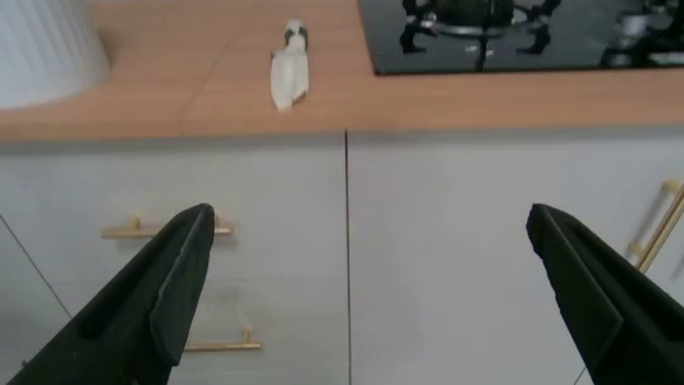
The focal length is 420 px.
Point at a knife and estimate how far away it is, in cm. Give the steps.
Location: (290, 69)
Endpoints: (271, 65), (308, 65)
Span in pixels = 308 - 271 = 37 px
Actual span ≈ 4.0 cm
Distance from the camera = focal length × actual span / span in pixels = 420 × 4.0 / 37 = 45.4 cm
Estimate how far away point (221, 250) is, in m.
0.49
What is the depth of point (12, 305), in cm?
56.6
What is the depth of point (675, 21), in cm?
49.6
